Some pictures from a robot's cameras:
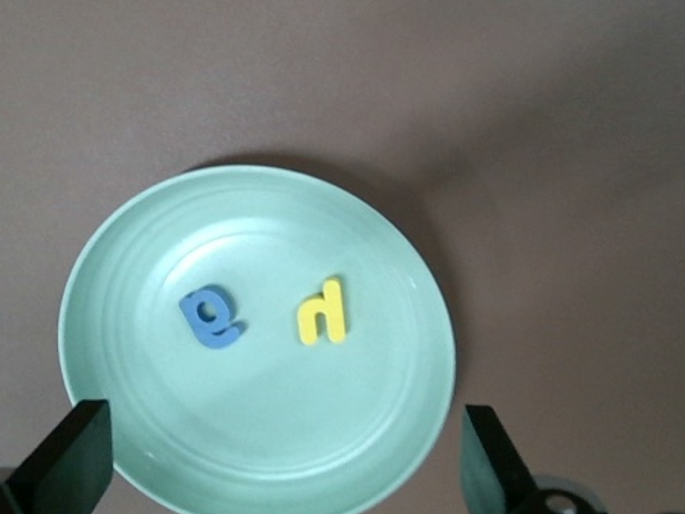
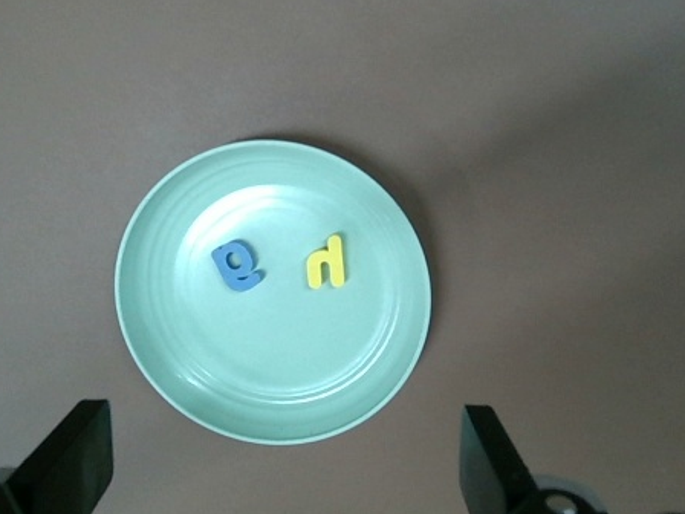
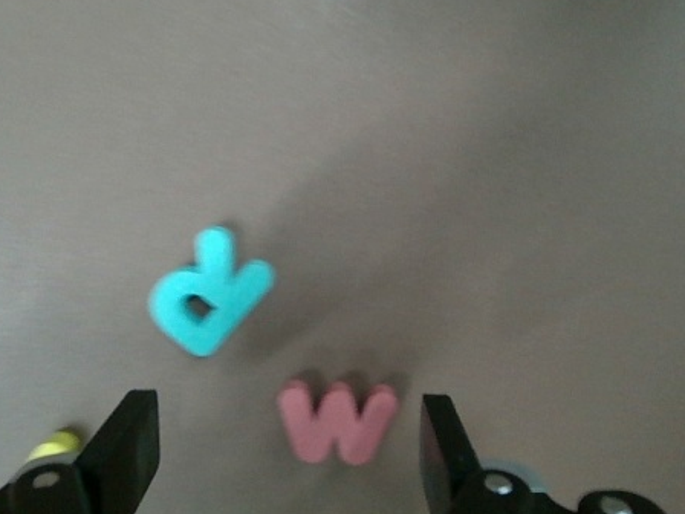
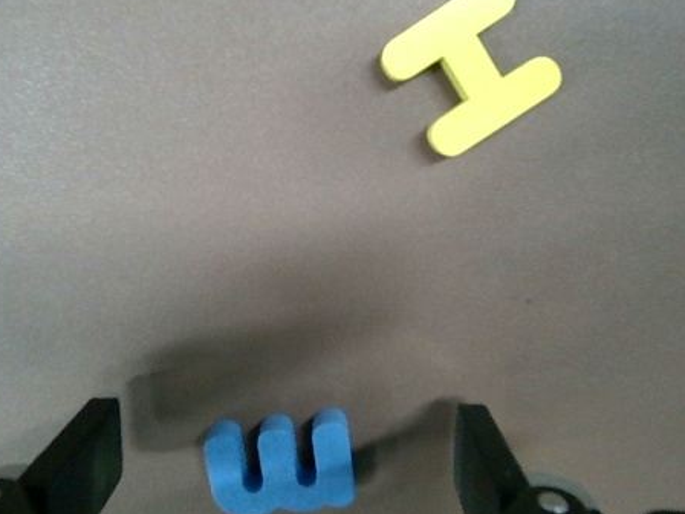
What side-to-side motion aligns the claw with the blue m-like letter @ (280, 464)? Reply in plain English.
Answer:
For the fingers to line up with the blue m-like letter @ (280, 464), the hand should shift 1mm to the left.
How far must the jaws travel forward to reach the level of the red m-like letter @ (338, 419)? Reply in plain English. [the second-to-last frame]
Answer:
The axial distance from the jaws to the red m-like letter @ (338, 419) is 19mm.
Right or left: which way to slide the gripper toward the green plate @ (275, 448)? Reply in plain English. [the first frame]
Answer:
Horizontally, the green plate @ (275, 448) is offset from the gripper to the left.
